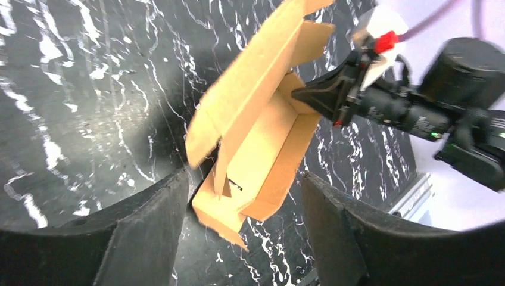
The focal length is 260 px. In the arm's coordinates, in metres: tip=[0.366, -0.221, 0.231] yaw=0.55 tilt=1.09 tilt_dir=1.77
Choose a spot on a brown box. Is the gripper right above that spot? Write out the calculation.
Brown box: pixel (251, 179)
Spot straight below the gripper: (153, 173)
Error right in the picture ≈ 0.147 m
Error up in the picture ≈ -0.008 m
Picture right, in the arm's axes = (cos(yaw), sin(yaw)) = (cos(0.55), sin(0.55)) = (0.853, 0.523)
Picture up, in the arm's axes = (-sin(yaw), cos(yaw)) = (-0.523, 0.853)
Move = error right · picture right + error up · picture up = 0.147 · (0.853, 0.523) + (-0.008) · (-0.523, 0.853) = (0.130, 0.070) m
Target = tip + move = (0.366, -0.221) + (0.130, 0.070) = (0.496, -0.151) m
Distance to move = √(0.130² + 0.070²) = 0.148 m
Lined up (within 0.02 m)? 0.148 ≥ 0.02, so no
